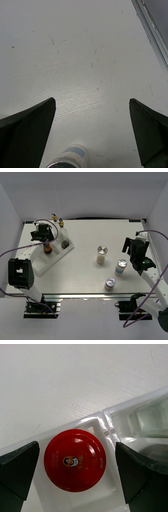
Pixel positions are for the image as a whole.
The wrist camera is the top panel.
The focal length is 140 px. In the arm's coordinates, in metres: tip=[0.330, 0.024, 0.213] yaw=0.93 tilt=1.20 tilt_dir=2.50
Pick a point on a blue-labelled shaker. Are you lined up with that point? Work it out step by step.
Blue-labelled shaker: pixel (68, 159)
Spot straight below the gripper: (94, 117)
Offset right in the image ≈ -0.032 m
Offset up in the image ≈ -0.069 m
Image right, in the arm's axes = (cos(yaw), sin(yaw)) = (cos(0.93), sin(0.93)) = (0.598, 0.802)
Image up, in the arm's axes = (-sin(yaw), cos(yaw)) = (-0.802, 0.598)
Move = offset right * image right + offset up * image up = -0.032 * (0.598, 0.802) + (-0.069) * (-0.802, 0.598) = (0.036, -0.067) m
New position = tip + move = (0.330, 0.024) + (0.036, -0.067) = (0.366, -0.043) m
Length of the move = sqrt(0.036^2 + (-0.067)^2) = 0.076 m
Lined up (within 0.02 m)? 0.076 >= 0.02, so no
